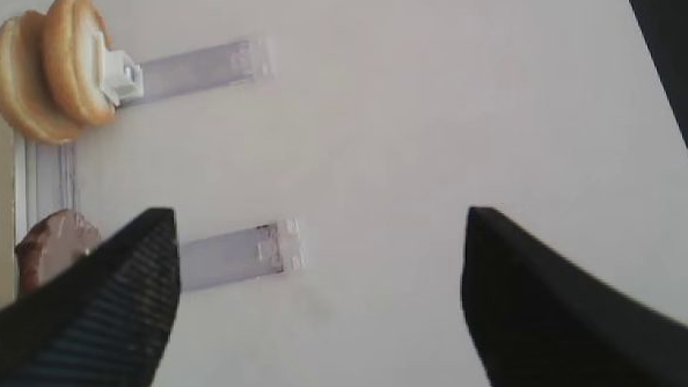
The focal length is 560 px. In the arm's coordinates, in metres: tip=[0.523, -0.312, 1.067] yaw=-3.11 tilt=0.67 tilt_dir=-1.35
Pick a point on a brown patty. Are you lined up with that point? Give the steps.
Brown patty: pixel (55, 243)
Where the gripper would land if it went straight down: (378, 276)
Gap right in the image: about -0.191 m
Gap up in the image: about 0.018 m
Image right, in the arm's axes = (cos(yaw), sin(yaw)) = (cos(-3.11), sin(-3.11)) = (-1.000, -0.032)
Image up, in the arm's axes = (-sin(yaw), cos(yaw)) = (0.032, -1.000)
Move = gap right * image right + gap up * image up = -0.191 * (-1.000, -0.032) + 0.018 * (0.032, -1.000) = (0.192, -0.012) m
Target = tip + move = (0.523, -0.312) + (0.192, -0.012) = (0.715, -0.324) m
Length of the move = sqrt(0.192^2 + (-0.012)^2) = 0.192 m
Lined up (within 0.02 m)? 0.192 >= 0.02, so no
